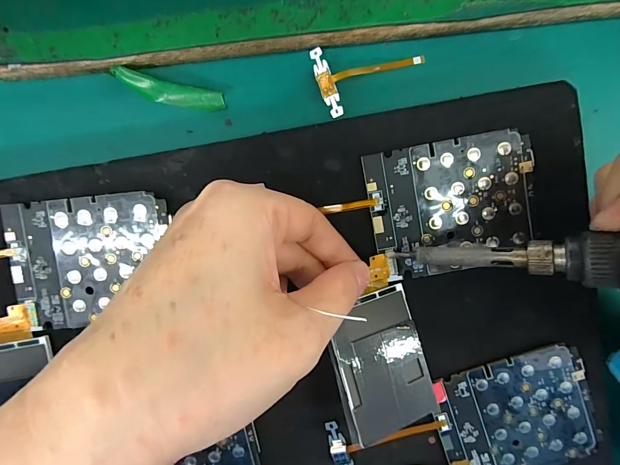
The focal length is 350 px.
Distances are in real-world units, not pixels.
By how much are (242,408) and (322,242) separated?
0.244 ft

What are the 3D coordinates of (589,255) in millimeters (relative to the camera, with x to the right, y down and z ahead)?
(92, 7, 113)

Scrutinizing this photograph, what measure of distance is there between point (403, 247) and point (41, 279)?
0.174 metres

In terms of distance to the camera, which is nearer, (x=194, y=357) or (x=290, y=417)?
(x=194, y=357)

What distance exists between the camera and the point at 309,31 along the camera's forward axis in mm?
162

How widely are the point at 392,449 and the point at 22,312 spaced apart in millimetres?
198

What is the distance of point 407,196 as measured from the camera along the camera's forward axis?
0.163 m

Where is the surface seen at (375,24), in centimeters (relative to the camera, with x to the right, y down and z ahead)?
(3.1, -9.9, 16.1)

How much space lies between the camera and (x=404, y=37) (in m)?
0.171

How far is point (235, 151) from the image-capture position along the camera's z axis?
6.49 inches

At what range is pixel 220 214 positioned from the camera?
11.6 centimetres

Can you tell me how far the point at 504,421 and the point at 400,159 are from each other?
14.2cm

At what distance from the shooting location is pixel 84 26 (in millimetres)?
163

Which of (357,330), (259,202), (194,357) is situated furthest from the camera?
(357,330)

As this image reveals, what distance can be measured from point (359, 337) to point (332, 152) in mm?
86

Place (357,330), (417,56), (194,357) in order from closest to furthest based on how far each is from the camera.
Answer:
(194,357) → (357,330) → (417,56)

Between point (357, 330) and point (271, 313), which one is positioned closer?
point (271, 313)

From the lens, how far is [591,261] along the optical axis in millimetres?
113

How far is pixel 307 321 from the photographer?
116 mm

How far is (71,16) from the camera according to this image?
162 mm

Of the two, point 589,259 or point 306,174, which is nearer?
point 589,259

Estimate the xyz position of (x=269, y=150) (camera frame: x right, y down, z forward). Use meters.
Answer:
(-0.019, -0.040, 0.164)

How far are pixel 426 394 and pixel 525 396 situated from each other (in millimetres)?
54
